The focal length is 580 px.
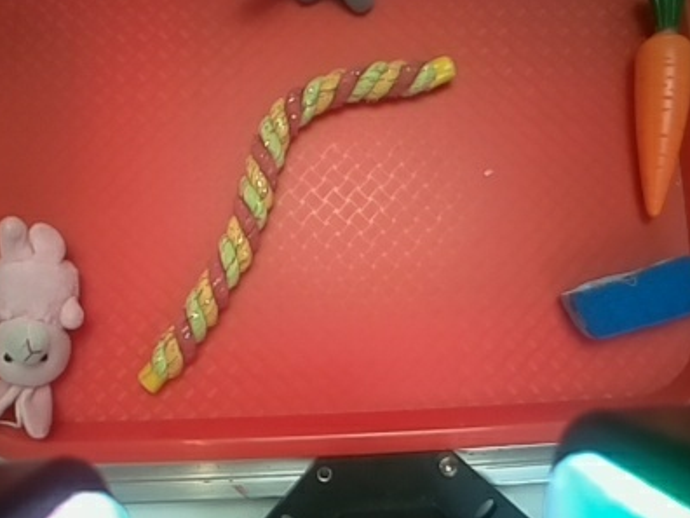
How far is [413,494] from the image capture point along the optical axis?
0.826 ft

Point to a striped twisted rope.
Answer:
[255, 192]

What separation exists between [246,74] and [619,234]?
21.4 cm

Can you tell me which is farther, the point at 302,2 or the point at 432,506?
the point at 302,2

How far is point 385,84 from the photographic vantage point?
296 millimetres

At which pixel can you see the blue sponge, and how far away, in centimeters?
(642, 297), 27.6 centimeters

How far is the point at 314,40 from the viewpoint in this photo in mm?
314

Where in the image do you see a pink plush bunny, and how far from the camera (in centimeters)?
(27,325), 26.7 centimeters

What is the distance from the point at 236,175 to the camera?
30.2 centimetres

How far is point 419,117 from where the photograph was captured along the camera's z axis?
0.31 metres

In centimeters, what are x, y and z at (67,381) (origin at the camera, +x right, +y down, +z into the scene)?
(-14.1, 6.1, 28.4)

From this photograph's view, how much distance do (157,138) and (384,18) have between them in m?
0.14

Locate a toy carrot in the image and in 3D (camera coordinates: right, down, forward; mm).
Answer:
[662,110], at (160, -75, 286)

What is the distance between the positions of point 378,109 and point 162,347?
6.49 inches

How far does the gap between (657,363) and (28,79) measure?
0.36m

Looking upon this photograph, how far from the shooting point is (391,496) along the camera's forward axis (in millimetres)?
252

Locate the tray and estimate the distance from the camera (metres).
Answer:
[514, 215], 0.299 metres

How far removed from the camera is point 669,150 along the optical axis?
11.32 inches

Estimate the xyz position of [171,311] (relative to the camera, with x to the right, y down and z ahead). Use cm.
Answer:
(-8.8, 2.6, 29.0)

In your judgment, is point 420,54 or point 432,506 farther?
point 420,54

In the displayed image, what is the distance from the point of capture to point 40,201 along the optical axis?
299 mm
